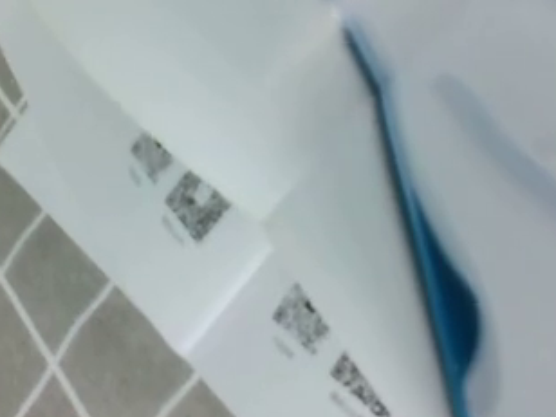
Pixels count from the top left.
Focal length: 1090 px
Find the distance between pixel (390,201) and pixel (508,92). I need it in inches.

1.4 inches or so.

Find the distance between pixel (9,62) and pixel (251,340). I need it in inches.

6.9 inches or so.

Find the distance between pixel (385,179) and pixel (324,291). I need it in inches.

1.1 inches or so.

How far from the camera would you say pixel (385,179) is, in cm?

About 25.1 centimeters from the camera.

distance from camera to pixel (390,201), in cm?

24.8 centimeters or so.

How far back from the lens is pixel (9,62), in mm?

The depth is 388 millimeters.

